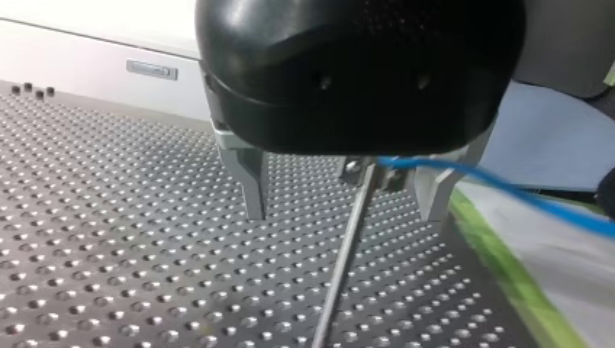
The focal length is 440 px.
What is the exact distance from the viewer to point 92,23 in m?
1.036

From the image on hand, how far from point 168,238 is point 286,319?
11.4 centimetres

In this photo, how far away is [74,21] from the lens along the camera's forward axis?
102.8cm

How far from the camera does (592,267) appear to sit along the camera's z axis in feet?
1.565

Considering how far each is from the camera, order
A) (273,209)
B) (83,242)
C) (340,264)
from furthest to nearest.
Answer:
(273,209) → (83,242) → (340,264)

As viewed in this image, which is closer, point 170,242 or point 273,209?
point 170,242

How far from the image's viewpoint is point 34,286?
242mm

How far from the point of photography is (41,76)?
1038mm

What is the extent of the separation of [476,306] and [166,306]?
218 mm

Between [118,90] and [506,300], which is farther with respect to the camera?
[118,90]

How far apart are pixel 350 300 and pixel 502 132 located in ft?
2.343

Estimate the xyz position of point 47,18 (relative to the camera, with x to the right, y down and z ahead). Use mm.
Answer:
(-611, -391, 1016)

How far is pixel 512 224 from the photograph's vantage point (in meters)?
0.527

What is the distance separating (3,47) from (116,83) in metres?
0.258

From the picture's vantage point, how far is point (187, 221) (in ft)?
1.143

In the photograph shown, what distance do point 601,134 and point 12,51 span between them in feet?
4.314

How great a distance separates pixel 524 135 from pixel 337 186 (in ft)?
1.820

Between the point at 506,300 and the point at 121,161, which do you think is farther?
the point at 121,161

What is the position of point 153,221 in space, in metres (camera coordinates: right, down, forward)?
(-0.123, 0.026, 0.339)

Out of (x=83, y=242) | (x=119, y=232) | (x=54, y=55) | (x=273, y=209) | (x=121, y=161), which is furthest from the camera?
(x=54, y=55)

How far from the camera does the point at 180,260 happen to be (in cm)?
29.7

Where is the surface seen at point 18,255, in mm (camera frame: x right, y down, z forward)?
(-175, 41, 263)

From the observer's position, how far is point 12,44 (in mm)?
1009
